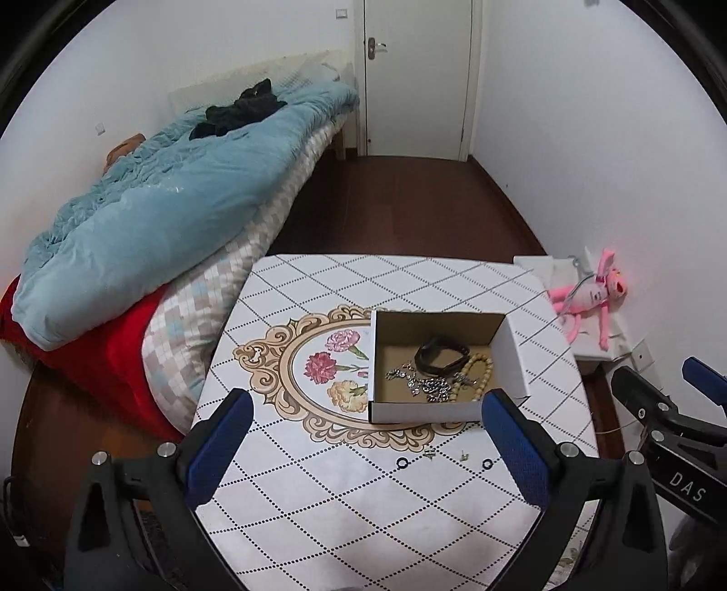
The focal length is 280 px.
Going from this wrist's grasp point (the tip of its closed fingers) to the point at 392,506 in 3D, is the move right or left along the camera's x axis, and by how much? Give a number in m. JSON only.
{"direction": "right", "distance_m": 0.029}

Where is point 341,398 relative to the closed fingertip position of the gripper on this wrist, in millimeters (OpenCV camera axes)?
(-29, 75, 203)

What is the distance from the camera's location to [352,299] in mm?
439

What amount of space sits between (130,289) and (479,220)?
5.109 feet

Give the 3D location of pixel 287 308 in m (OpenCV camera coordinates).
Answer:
(-0.124, -0.001, 0.429)

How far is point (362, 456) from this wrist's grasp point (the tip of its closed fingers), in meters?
0.204

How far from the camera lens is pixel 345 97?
4.215 ft

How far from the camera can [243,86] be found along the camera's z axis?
4.692ft

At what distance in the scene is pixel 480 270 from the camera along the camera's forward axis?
48.3 cm

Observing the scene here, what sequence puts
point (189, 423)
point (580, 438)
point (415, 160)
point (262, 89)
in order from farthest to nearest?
point (415, 160), point (262, 89), point (189, 423), point (580, 438)

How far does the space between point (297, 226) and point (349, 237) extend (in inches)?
11.68

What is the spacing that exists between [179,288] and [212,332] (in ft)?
0.329

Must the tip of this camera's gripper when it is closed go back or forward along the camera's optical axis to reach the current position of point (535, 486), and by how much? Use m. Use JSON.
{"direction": "back", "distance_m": 0.070}

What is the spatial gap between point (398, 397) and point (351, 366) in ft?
0.242

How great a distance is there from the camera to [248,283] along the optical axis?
1.537ft

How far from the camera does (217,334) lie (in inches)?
17.34

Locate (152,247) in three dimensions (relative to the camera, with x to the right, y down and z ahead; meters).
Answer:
(-0.348, -0.100, 0.349)

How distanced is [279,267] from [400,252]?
81.4cm

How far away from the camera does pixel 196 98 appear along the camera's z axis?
56.63 inches

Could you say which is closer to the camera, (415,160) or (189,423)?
(189,423)

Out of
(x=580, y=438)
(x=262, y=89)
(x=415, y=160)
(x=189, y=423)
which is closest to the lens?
(x=580, y=438)

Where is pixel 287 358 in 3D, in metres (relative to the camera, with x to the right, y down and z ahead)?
(-0.108, 0.069, 0.370)

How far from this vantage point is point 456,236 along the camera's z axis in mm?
1305

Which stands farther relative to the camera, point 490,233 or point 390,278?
point 490,233

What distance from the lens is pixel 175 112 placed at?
4.875ft

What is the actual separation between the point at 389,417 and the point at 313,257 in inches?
13.01

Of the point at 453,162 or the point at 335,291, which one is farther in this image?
the point at 453,162
